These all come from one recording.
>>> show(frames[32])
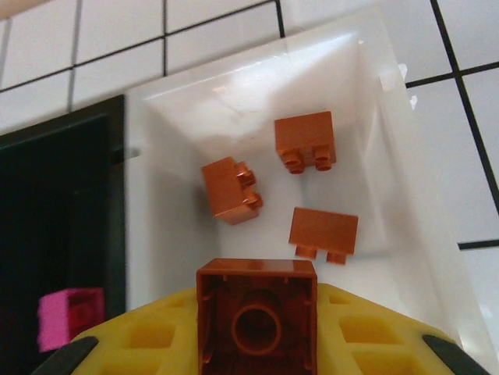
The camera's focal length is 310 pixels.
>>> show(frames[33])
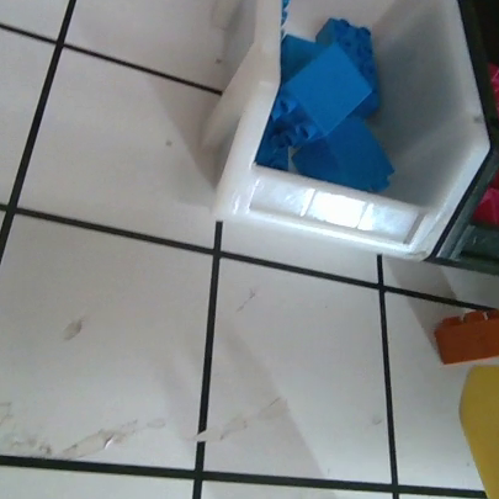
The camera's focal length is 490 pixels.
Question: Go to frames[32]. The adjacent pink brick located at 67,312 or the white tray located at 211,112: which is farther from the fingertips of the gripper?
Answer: adjacent pink brick

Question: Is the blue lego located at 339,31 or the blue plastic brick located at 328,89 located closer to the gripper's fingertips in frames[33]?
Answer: blue plastic brick

